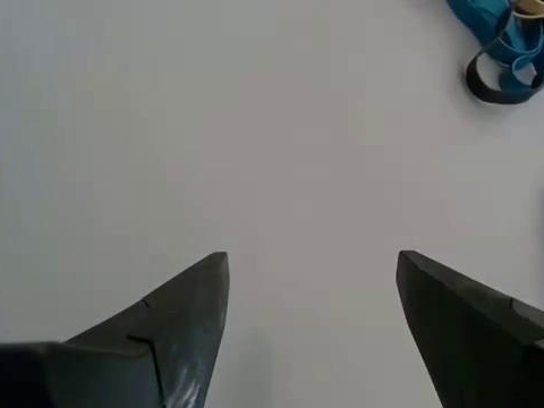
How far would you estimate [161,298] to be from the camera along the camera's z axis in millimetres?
75

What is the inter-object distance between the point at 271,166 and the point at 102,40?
11.8 cm

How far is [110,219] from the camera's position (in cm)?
17.5

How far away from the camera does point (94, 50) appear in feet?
0.67

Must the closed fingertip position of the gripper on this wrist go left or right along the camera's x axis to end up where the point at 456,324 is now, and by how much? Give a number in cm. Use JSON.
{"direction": "right", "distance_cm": 2.5}

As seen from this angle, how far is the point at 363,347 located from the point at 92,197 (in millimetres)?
153

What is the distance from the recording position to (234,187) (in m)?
0.20

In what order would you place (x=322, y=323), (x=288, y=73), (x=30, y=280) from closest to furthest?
(x=30, y=280)
(x=322, y=323)
(x=288, y=73)

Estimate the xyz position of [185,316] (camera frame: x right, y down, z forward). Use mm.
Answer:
(-17, 22, 73)

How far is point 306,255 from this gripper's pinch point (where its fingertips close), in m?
0.09

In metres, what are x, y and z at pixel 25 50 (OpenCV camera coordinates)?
(-0.128, -0.080, 0.193)

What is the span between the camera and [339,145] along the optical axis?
0.23 meters

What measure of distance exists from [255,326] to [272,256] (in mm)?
36

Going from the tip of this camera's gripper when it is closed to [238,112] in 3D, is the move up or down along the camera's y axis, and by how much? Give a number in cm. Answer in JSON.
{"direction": "up", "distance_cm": 7.2}

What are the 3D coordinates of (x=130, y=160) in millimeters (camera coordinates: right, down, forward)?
(-71, -22, 188)

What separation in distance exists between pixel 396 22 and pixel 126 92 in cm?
21.3

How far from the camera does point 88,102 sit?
19.3 cm

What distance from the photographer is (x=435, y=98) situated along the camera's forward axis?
0.27m

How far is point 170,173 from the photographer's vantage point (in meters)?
0.19

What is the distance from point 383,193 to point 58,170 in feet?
0.58

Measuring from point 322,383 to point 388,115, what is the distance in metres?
0.17

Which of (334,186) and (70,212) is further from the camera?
(334,186)

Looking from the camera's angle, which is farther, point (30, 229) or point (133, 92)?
point (133, 92)

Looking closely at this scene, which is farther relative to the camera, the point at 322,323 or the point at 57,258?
the point at 322,323

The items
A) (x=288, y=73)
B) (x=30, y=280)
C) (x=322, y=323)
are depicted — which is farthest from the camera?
(x=288, y=73)

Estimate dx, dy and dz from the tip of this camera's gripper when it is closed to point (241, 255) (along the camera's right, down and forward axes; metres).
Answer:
(-0.029, 0.007, 0.078)

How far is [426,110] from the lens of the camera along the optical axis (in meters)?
0.26
